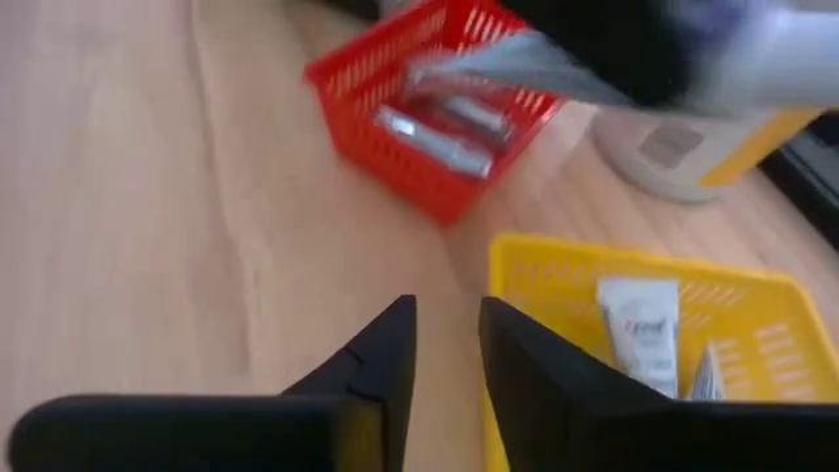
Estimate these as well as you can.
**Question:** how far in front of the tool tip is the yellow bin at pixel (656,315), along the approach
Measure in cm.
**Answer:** Around 7.0cm to go.

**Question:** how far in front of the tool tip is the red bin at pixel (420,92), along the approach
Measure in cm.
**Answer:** Around 20.3cm to go.

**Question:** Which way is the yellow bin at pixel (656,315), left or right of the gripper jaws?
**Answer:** Right, as far as I can tell.

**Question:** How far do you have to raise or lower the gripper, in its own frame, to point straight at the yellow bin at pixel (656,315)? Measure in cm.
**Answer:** The gripper should go 4.3cm down.

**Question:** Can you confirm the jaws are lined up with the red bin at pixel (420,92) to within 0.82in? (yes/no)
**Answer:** No

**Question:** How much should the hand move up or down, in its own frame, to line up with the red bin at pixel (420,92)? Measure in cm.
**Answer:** Move 4.7cm up.

